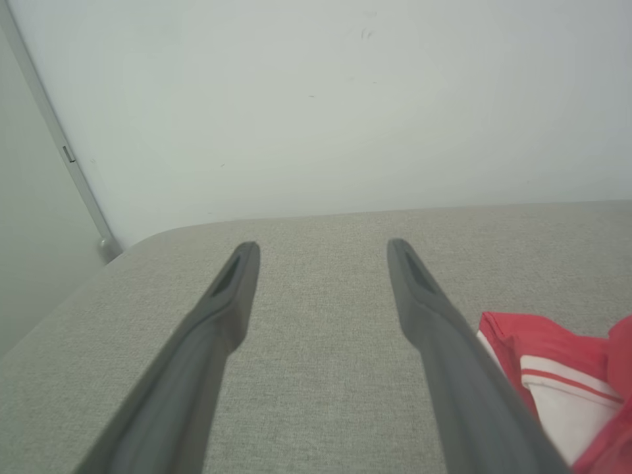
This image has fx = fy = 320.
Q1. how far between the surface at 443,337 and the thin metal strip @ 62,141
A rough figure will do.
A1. My estimate is 90 cm.

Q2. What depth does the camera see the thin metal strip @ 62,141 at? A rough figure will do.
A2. About 71 cm from the camera.

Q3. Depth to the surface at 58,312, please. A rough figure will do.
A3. It's roughly 39 cm from the lens.

